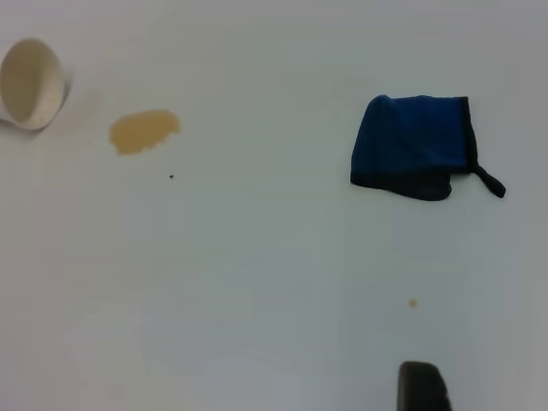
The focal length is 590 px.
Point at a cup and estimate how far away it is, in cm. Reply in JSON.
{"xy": [31, 84], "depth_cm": 63.5}
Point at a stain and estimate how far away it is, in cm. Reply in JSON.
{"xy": [144, 129], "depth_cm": 62.5}
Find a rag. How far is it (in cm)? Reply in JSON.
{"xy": [411, 146], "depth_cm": 59.9}
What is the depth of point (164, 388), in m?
0.474
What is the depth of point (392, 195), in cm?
57.9
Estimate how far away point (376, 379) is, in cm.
47.9
